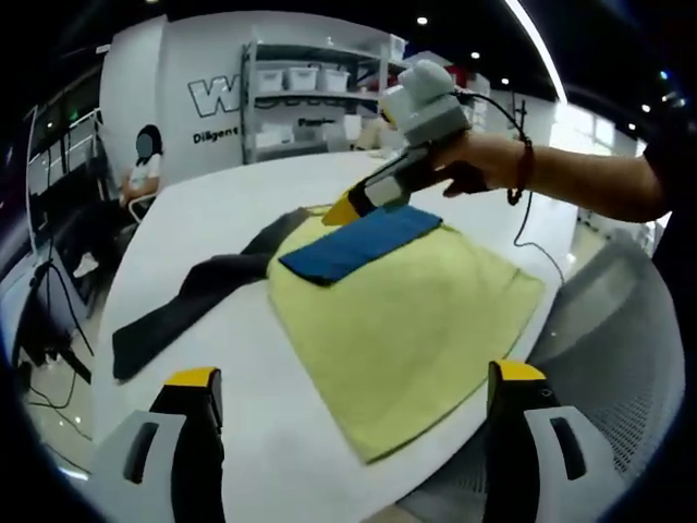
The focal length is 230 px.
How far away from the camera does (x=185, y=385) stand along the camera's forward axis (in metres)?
0.066

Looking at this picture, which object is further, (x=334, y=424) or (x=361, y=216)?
(x=361, y=216)

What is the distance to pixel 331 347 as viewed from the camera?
212 millimetres

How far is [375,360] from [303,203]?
40.9 cm

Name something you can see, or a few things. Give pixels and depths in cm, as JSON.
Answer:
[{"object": "yellow garment", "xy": [408, 311], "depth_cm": 25.3}]

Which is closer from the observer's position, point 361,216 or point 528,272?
point 361,216

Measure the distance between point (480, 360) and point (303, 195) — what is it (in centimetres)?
52.2

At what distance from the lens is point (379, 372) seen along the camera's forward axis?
191mm

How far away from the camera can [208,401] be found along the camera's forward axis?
0.213 ft

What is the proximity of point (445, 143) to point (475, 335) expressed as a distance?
201mm

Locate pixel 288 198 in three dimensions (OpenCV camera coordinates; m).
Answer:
(-0.161, -0.153, 0.541)

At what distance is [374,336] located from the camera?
8.80 inches

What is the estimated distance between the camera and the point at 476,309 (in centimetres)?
25.3

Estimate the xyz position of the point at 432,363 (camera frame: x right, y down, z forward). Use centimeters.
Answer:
(7.6, 9.7, 19.6)

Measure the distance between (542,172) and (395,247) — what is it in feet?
0.797

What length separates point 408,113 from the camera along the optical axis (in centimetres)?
16.8

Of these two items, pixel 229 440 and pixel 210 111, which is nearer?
pixel 229 440

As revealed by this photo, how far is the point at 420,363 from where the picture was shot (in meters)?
0.197
